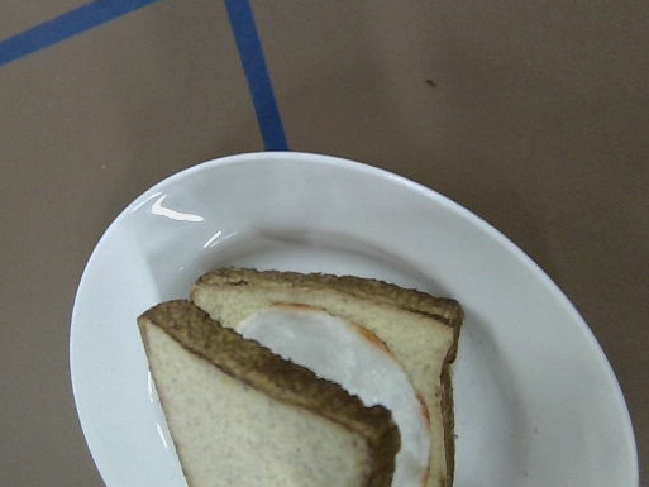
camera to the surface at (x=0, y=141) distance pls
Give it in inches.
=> Its depth is about 10.9 in.
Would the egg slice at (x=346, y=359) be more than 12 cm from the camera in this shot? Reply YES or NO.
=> YES
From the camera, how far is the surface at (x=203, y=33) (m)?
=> The depth is 0.226 m.
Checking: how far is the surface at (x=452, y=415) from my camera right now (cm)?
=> 22.5 cm.
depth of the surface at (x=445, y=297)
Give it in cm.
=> That's 20.4 cm.
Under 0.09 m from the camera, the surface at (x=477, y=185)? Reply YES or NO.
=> NO
